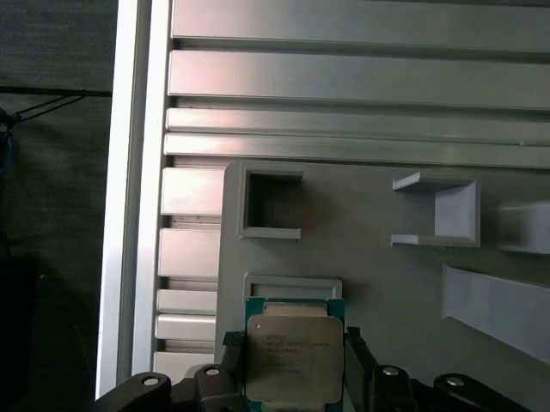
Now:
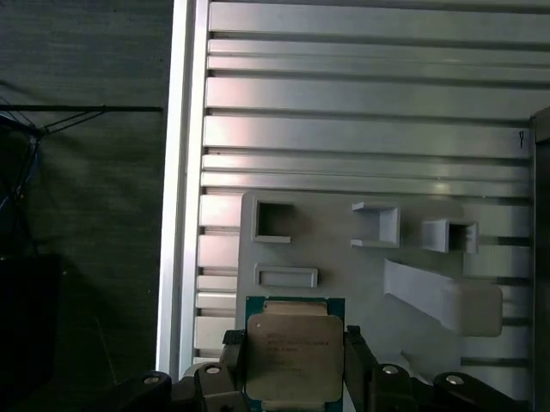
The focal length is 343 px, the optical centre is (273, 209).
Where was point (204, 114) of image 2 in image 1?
[170, 48]
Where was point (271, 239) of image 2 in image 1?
[268, 232]
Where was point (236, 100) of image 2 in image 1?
[217, 28]
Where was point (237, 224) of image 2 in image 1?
[218, 211]
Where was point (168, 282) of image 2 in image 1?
[114, 300]
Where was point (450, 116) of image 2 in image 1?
[537, 50]
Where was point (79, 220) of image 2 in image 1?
[58, 218]
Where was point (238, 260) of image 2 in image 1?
[219, 266]
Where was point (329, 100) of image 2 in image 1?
[356, 28]
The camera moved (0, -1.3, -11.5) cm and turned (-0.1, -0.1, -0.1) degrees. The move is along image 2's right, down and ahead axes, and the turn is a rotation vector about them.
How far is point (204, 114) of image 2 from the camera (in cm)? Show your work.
Same point in image 1: (170, 48)
Lens distortion: small
Corrected for the turn = (170, 48) rotated by (0.1, 0.1, 0.1) degrees = (171, 47)
Shift in y = 47 − 114 = -67 px
Pixels from centre = 47 − 209 = -162 px
Depth = (focal length × move down − pixels from centre × move ahead) / shift = (343 × (-1.3) − (-162) × (-11.5)) / (-67) = (-445.9 − 1863) / (-67) = -2308.9 / (-67) = 34.5 cm
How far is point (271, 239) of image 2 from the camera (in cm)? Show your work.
Same point in image 1: (268, 232)
Lens distortion: small
Corrected for the turn = (268, 232) rotated by (0.1, 0.1, 0.1) degrees = (269, 231)
Shift in y = 231 − 239 = -8 px, too small to triangulate
Depth ≈ 29.1 cm
